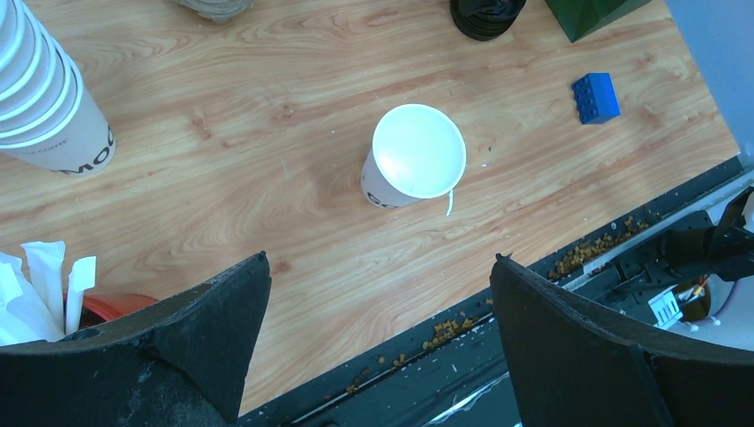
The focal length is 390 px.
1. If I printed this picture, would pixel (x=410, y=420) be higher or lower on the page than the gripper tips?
lower
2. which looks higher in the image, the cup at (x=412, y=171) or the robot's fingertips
the cup at (x=412, y=171)
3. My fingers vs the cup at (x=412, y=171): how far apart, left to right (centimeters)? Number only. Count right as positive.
2.6
